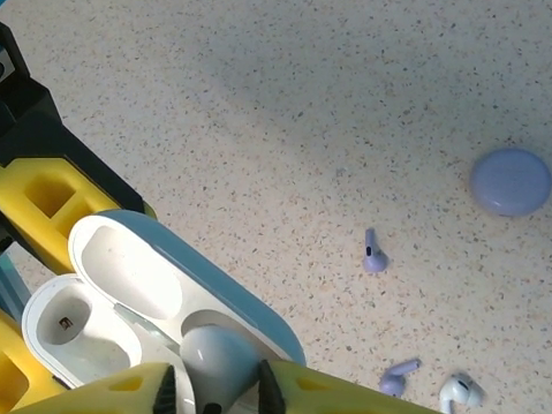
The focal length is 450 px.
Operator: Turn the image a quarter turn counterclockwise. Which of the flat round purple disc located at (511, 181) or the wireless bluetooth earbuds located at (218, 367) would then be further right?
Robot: the wireless bluetooth earbuds
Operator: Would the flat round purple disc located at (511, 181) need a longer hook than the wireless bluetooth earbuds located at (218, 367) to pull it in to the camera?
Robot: yes
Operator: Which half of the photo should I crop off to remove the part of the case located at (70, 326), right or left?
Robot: left
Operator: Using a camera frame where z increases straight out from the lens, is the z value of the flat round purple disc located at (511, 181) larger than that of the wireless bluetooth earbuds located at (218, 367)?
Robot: yes
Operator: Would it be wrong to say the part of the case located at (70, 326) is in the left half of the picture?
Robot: no
